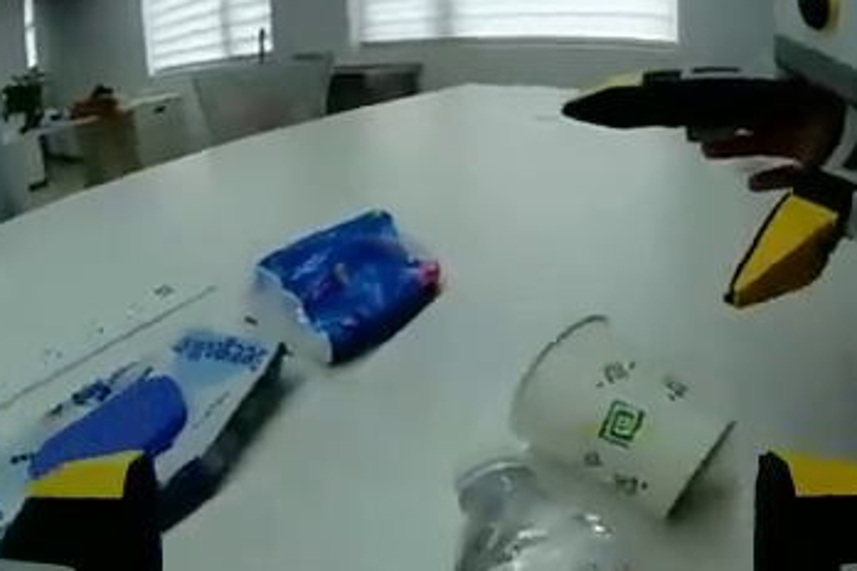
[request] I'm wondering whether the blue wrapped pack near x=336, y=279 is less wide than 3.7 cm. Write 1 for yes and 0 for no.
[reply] 0
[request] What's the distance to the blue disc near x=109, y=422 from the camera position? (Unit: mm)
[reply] around 218 mm
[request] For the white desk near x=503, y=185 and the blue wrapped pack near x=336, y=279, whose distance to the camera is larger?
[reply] the white desk
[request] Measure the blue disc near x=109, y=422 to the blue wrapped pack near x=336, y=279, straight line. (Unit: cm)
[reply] around 17.5 cm
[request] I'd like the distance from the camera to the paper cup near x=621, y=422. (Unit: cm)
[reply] around 18.0 cm
